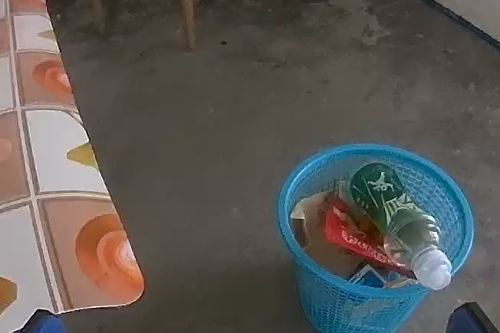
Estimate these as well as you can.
Question: In the wrist camera's frame, what's the left/right, up/down and forward/back translation from the green bottle at x=412, y=235 to the blue plastic basket at x=349, y=311?
Answer: 55 mm to the left, 106 mm down, 71 mm forward

Question: With fingers that open to 30 mm, is the green bottle at x=412, y=235 narrow enough for the gripper to close around it? True or false?
Answer: false

